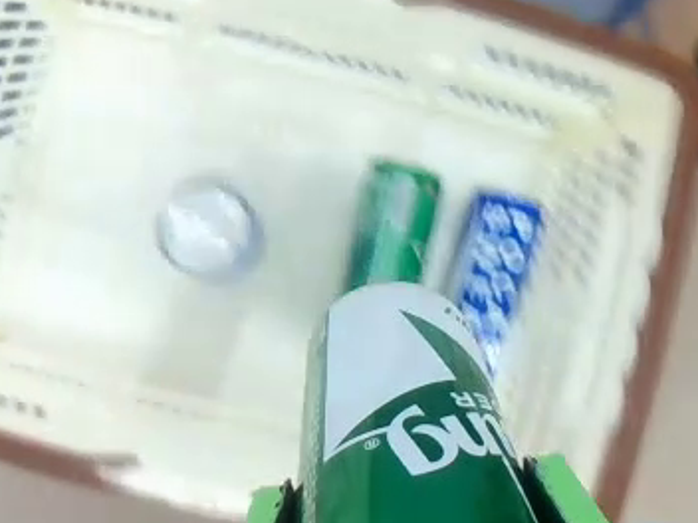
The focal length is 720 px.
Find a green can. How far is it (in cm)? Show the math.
Location: (395, 218)
Opposite edges: (355, 224), (429, 238)
Span in pixels = √((429 - 355)² + (238 - 224)²) = 75 px
Real span ≈ 4.9 cm
Distance from the camera = focal length × real span / span in pixels = 720 × 4.9 / 75 = 47.0 cm
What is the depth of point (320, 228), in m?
0.500
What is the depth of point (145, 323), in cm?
48.2
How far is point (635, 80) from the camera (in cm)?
33.4
